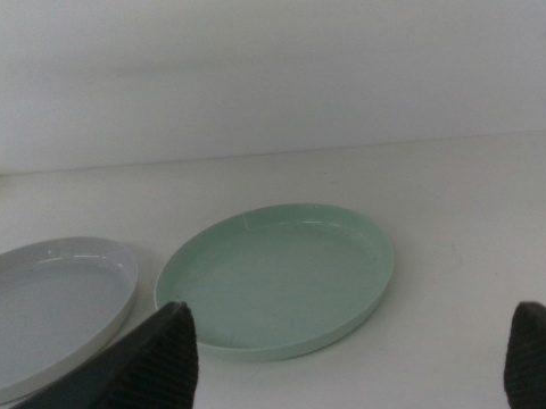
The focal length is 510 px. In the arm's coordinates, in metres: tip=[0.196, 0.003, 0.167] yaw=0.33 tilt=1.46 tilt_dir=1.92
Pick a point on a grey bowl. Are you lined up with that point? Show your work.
Grey bowl: at (39, 307)
Spot straight below the gripper: below the image
Error right in the image ~ -0.252 m
Error up in the image ~ 0.233 m
Image right, in the arm's axes = (cos(yaw), sin(yaw)) = (cos(0.33), sin(0.33)) = (0.946, 0.324)
Image up, in the arm's axes = (-sin(yaw), cos(yaw)) = (-0.324, 0.946)
Move = error right * image right + error up * image up = -0.252 * (0.946, 0.324) + 0.233 * (-0.324, 0.946) = (-0.314, 0.139) m
Target = tip + move = (0.196, 0.003) + (-0.314, 0.139) = (-0.118, 0.142) m
Length of the move = sqrt((-0.314)**2 + 0.139**2) = 0.343 m
Lined up (within 0.02 m)? 0.343 >= 0.02, so no
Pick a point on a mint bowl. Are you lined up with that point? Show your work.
Mint bowl: at (273, 278)
Spot straight below the gripper: below the image
Error right in the image ~ -0.066 m
Error up in the image ~ 0.248 m
Image right, in the arm's axes = (cos(yaw), sin(yaw)) = (cos(0.33), sin(0.33)) = (0.946, 0.324)
Image up, in the arm's axes = (-sin(yaw), cos(yaw)) = (-0.324, 0.946)
Move = error right * image right + error up * image up = -0.066 * (0.946, 0.324) + 0.248 * (-0.324, 0.946) = (-0.143, 0.213) m
Target = tip + move = (0.196, 0.003) + (-0.143, 0.213) = (0.053, 0.216) m
Length of the move = sqrt((-0.143)**2 + 0.213**2) = 0.257 m
Lined up (within 0.02 m)? 0.257 >= 0.02, so no
